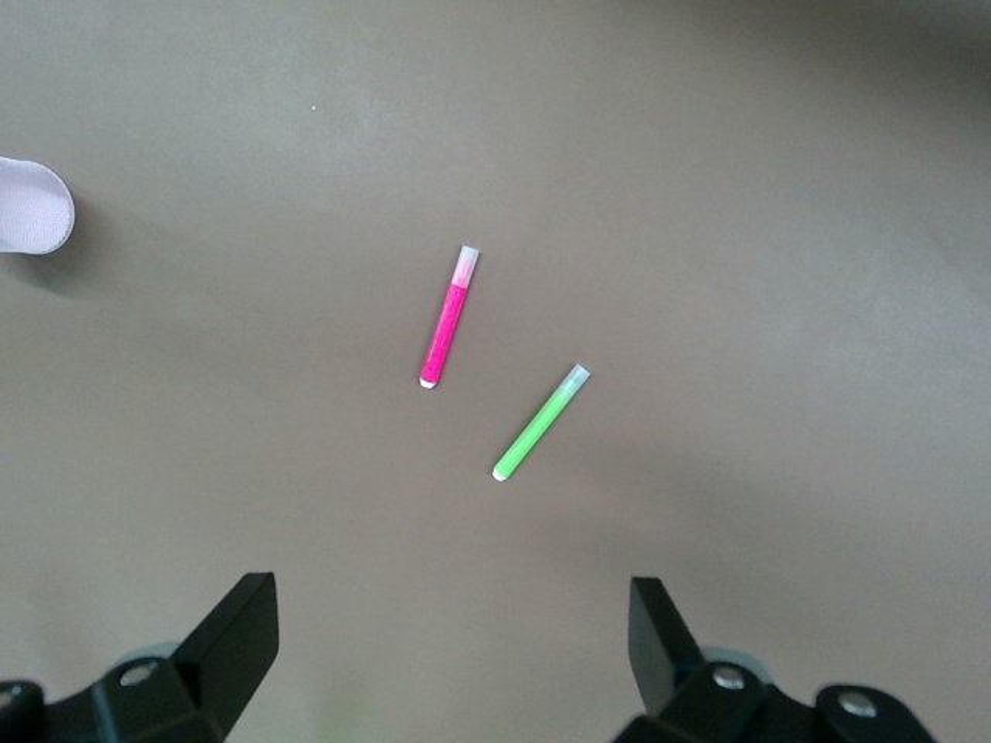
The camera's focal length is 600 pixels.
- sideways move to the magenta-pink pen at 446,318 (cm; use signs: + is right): -3
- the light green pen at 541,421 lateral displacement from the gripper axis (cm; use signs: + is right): +5
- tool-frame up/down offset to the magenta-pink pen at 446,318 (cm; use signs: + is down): -7
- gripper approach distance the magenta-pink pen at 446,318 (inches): 15
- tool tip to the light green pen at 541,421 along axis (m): 0.39
